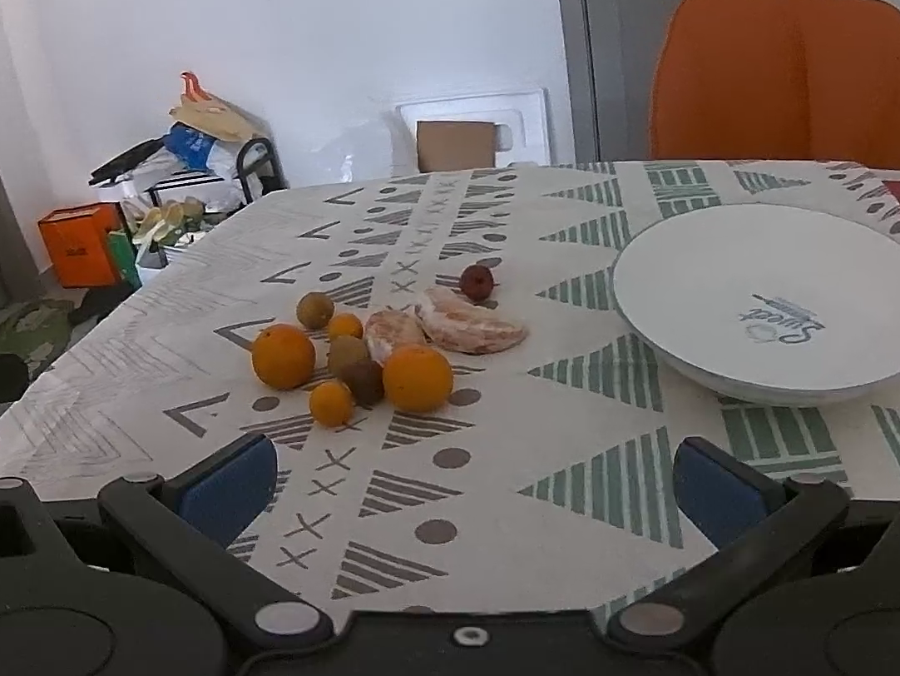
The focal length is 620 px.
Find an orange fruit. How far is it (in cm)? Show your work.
Location: (418, 374)
Endpoints: (383, 378), (453, 378)
Size in pixels = 453 - 383 = 70 px
Physical size ≈ 3.8 cm
Depth = focal length · physical size / size in pixels = 620 · 3.8 / 70 = 33.7 cm
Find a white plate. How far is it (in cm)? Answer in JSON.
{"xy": [769, 302], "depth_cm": 36.8}
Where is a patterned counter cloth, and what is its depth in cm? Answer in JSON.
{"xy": [529, 494], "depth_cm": 27.7}
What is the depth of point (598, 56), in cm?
166.5
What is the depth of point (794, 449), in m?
0.270
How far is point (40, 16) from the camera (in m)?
1.890
